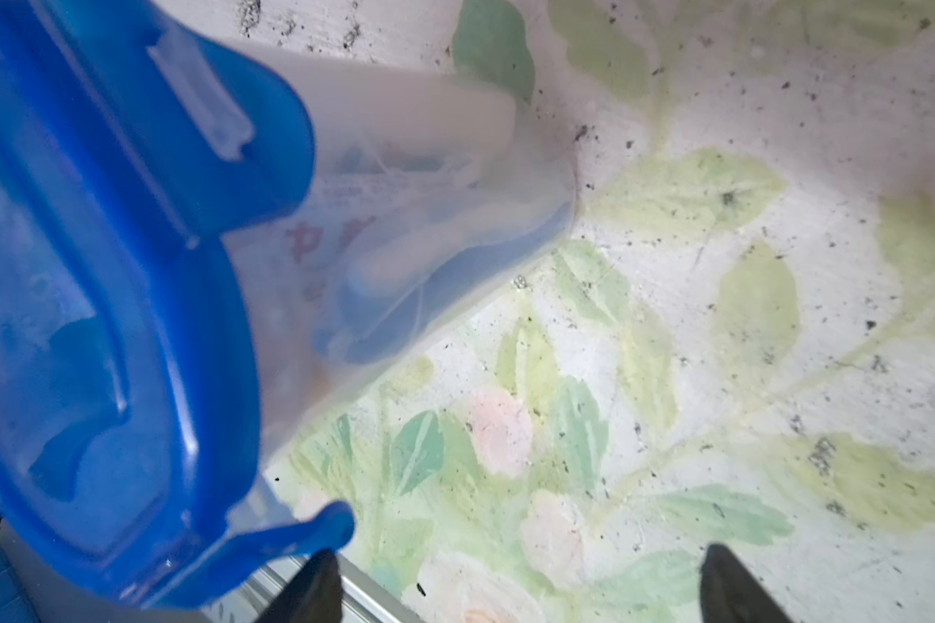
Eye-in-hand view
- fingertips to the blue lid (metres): 0.10
